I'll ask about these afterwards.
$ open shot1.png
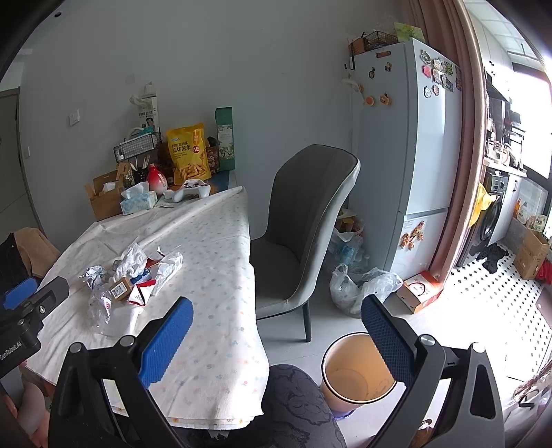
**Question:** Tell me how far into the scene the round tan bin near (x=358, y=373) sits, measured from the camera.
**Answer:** 0.635 meters.

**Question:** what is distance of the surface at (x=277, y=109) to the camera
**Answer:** 1.023 meters.

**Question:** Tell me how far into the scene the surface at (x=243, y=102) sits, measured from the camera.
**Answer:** 0.979 meters.

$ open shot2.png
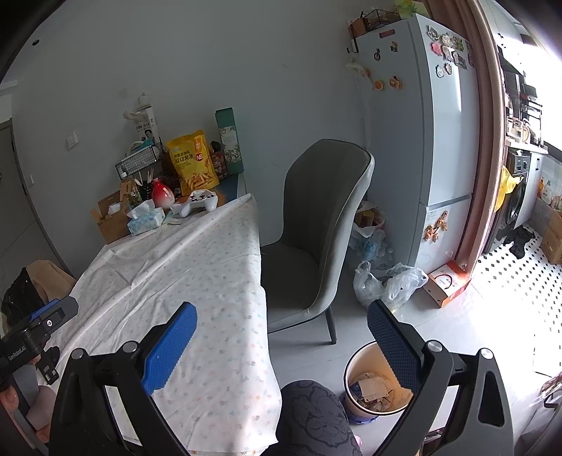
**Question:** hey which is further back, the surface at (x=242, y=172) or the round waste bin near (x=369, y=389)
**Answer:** The surface at (x=242, y=172).

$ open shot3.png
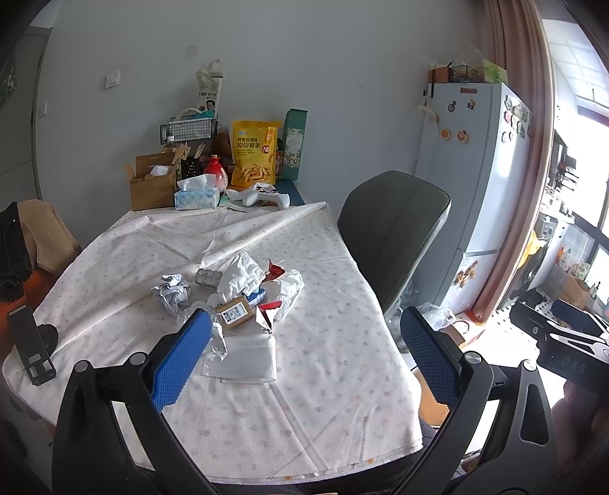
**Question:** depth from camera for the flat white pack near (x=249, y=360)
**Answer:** 0.256 meters.

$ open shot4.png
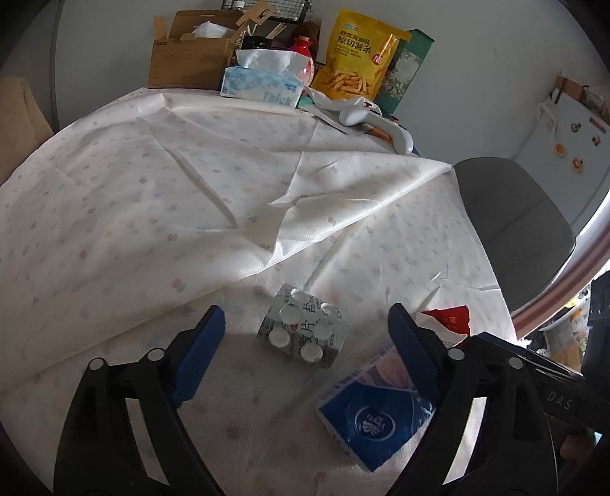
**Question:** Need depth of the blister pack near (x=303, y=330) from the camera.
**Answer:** 0.110 meters.

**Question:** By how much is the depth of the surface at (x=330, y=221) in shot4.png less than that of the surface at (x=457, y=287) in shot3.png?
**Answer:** 0.873 meters.

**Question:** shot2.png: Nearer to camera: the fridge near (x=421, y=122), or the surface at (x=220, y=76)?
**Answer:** The fridge near (x=421, y=122).

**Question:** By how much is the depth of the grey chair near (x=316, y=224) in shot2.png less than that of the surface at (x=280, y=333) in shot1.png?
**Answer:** 0.227 meters.

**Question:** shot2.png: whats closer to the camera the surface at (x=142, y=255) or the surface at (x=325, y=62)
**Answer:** The surface at (x=142, y=255).

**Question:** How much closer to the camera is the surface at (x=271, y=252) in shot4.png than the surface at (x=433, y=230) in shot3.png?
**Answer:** 0.428 meters.

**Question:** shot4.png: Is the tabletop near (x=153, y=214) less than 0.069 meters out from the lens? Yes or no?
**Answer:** No.

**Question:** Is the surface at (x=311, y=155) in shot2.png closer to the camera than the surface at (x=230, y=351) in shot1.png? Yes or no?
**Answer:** No.

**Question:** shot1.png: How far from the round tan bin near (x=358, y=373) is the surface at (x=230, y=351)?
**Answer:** 0.645 meters.

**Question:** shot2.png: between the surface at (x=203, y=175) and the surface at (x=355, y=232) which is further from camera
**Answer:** The surface at (x=355, y=232).

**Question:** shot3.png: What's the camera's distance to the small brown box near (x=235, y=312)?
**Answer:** 0.299 meters.

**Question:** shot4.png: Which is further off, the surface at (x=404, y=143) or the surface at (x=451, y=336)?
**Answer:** The surface at (x=404, y=143).

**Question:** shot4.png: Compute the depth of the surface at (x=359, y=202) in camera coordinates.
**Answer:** 0.221 meters.

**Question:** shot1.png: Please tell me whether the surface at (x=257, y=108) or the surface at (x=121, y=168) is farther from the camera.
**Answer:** The surface at (x=257, y=108).

